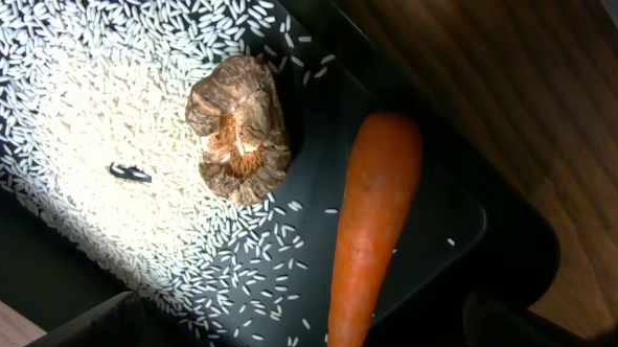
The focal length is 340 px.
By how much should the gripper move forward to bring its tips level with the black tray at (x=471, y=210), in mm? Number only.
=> 79
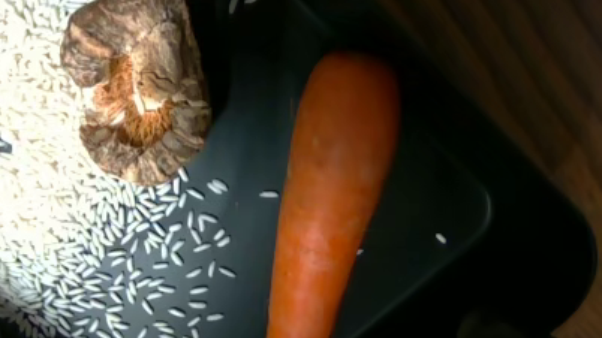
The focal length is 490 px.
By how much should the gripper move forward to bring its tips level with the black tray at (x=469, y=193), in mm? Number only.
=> 79
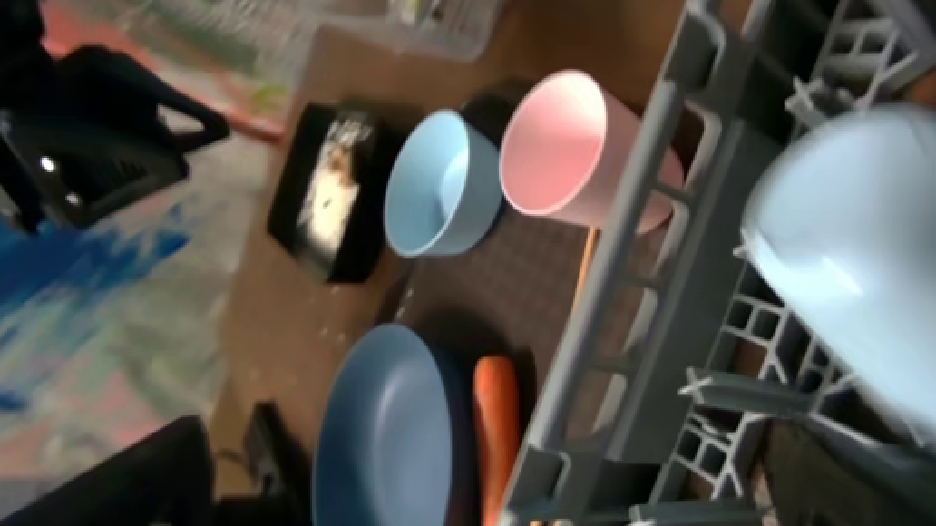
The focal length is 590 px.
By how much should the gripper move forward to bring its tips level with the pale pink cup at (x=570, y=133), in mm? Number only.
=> 258
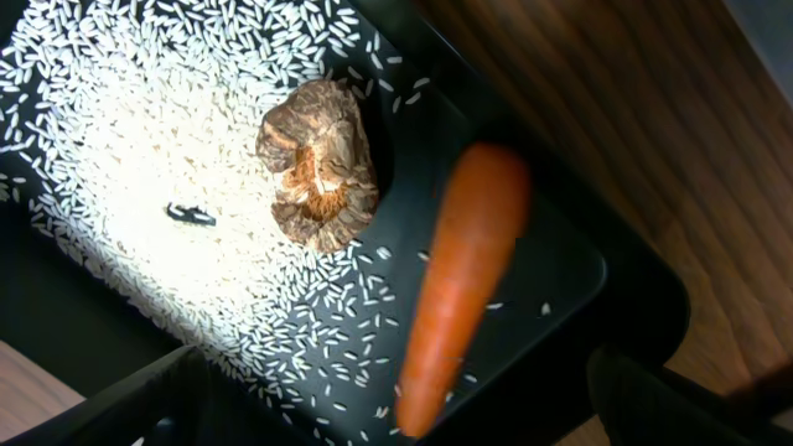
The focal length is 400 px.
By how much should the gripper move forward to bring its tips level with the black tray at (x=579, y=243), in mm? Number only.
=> 82
